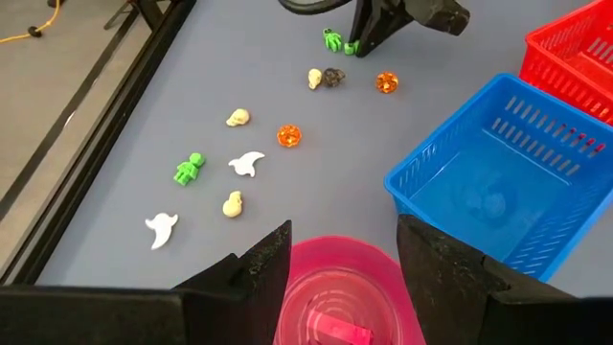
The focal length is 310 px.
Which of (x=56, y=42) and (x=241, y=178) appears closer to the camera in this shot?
(x=241, y=178)

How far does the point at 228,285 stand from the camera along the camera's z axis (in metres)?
0.061

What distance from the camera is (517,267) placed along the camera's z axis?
0.707ft

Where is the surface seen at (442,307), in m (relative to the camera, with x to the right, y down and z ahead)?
(0.032, 0.031, 0.074)

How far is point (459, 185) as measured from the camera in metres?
0.274

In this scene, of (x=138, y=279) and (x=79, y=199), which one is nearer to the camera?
(x=138, y=279)

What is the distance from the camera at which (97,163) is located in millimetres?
326

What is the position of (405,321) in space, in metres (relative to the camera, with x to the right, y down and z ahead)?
(0.068, 0.103, 0.218)

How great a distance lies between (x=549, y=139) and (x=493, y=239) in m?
0.098

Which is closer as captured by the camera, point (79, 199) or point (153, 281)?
point (153, 281)

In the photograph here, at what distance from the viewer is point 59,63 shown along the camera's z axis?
1.813 metres

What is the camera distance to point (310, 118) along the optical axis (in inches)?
13.02

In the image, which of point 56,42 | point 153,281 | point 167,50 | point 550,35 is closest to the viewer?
point 153,281

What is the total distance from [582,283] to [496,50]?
25.3 cm

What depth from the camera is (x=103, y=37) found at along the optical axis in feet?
6.201

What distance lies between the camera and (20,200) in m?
1.357

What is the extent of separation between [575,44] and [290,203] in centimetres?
33.7

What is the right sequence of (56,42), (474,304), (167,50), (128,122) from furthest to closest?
(56,42), (167,50), (128,122), (474,304)

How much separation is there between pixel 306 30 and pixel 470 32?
20.1cm

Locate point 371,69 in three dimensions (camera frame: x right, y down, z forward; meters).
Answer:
(0.071, -0.122, 0.355)

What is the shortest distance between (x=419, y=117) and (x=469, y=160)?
0.066 m

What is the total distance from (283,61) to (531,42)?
252 mm

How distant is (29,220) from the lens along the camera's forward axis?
130.1 cm
